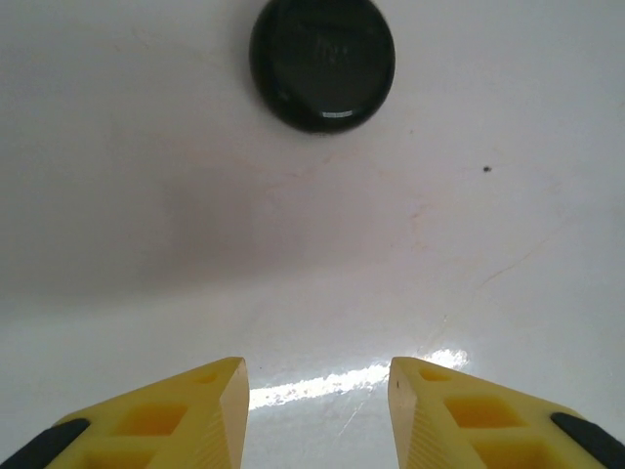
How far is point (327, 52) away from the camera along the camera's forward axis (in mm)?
120

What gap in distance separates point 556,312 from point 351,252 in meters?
0.107

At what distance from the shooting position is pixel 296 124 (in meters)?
0.128

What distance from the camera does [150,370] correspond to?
5.29 inches

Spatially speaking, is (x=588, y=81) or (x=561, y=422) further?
(x=588, y=81)

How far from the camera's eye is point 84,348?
0.421 feet

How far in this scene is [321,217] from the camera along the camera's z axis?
14.5 centimetres

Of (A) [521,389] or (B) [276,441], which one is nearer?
(B) [276,441]

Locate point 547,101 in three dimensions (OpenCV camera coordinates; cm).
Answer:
(10.2, -5.7, 16.5)

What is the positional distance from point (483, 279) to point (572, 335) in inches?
2.35

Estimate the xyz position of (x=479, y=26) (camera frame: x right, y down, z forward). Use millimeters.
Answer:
(67, -83, 154)

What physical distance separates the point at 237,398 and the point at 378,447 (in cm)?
10.2

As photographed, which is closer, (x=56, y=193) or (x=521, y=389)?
(x=56, y=193)

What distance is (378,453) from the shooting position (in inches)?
6.32

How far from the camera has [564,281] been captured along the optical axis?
0.580 feet

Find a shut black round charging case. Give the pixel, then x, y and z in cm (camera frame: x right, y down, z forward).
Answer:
[322, 63], at (0.3, -5.3, 12.0)

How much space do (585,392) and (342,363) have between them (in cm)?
13.0

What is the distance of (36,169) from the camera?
120 millimetres
